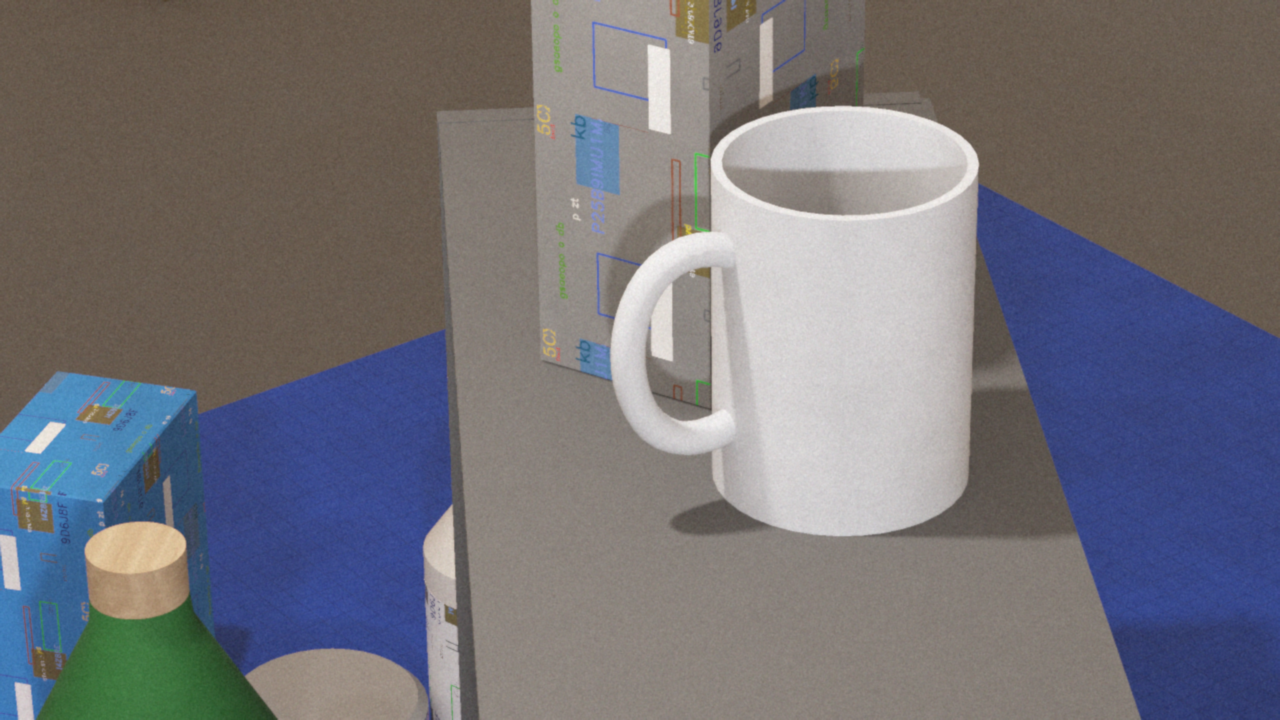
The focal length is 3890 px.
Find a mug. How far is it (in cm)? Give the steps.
Position in the image: (826, 321)
Opposite edges: (786, 528), (799, 110)
Span in the image = √((799 - 786)² + (528 - 110)²) = 418 px
Physical span ≈ 12.4 cm
Distance from the camera = focal length · physical span / span in the image = 3890 · 12.4 / 418 = 115.4 cm
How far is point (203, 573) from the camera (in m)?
1.593
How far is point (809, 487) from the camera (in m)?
1.129
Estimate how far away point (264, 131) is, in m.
3.895
